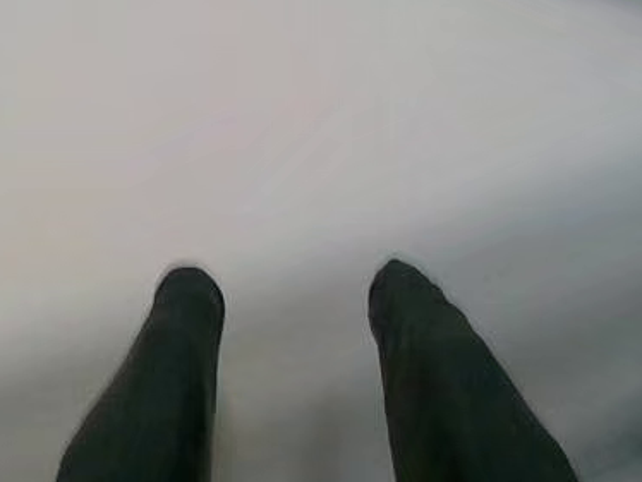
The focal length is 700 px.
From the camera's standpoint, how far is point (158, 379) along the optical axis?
74mm

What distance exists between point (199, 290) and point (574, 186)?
14.8cm

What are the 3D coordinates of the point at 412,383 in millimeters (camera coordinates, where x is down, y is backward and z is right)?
(16, -83, 10)

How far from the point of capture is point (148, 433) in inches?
2.66

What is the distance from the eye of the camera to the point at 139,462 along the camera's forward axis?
0.213ft

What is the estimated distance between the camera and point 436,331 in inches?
3.37

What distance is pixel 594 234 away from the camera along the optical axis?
0.697ft

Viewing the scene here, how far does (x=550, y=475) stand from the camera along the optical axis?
69mm

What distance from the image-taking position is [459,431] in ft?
0.238

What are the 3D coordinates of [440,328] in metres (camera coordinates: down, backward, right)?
(0.010, -0.086, 0.014)

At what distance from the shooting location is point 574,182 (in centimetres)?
21.3

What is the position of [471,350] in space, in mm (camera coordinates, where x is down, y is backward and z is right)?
(12, -83, 17)

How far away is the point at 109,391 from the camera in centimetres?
7.4
